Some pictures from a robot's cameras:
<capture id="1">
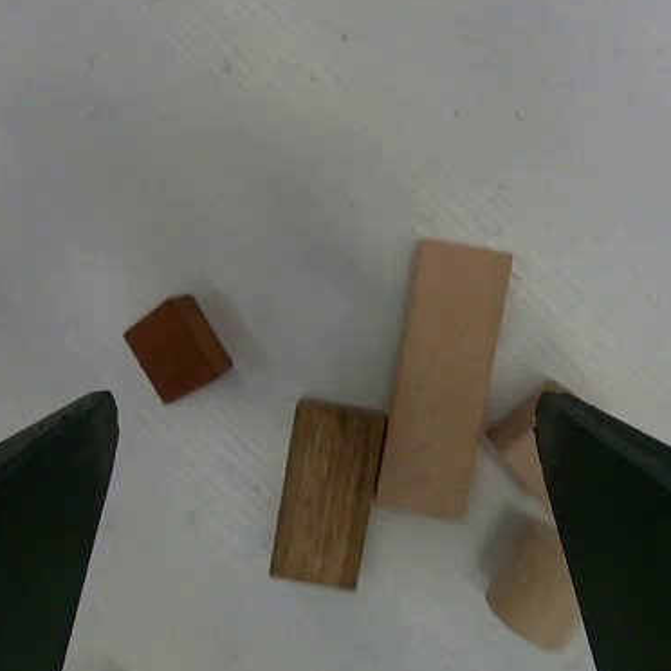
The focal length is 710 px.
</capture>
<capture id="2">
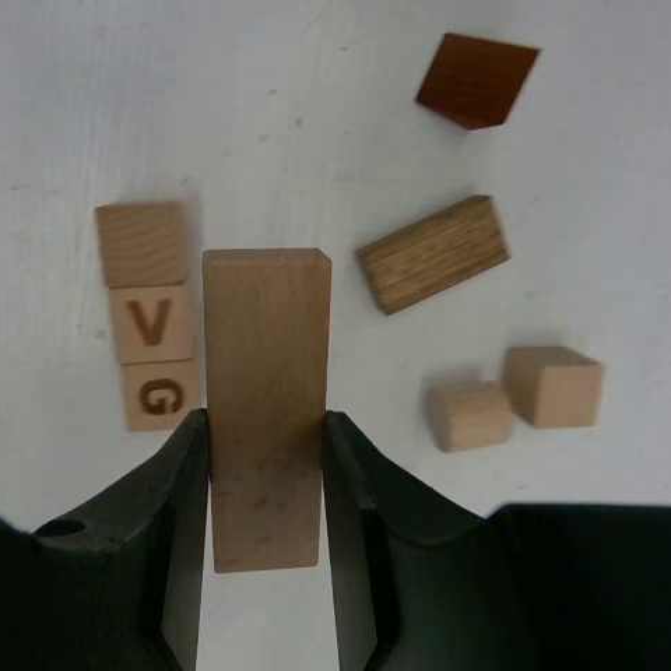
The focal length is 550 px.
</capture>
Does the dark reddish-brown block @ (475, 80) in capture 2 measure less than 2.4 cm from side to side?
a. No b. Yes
a. No
